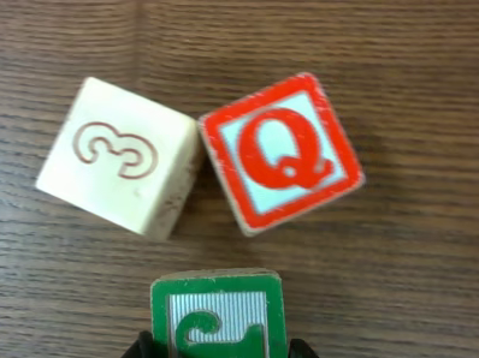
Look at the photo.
**Tell me whether the green-marked block located at (218, 306) is left or right of the plain pale block located at (124, 160) in the image.**
Right

**The red-lettered block located at (288, 167) wider than 1.9 centimetres? Answer yes or no.**
Yes

**Seen from the wrist camera, is moving the red-lettered block located at (288, 167) toward the plain pale block located at (124, 160) a move to the right or to the left?**
Left

**In this photo, would you say the green-marked block located at (218, 306) is down or up from the red-lettered block located at (288, 167)?**
Down

**I need the image direction: is the green-marked block located at (218, 306) up or down from the plain pale block located at (124, 160) in this shot?**
Down

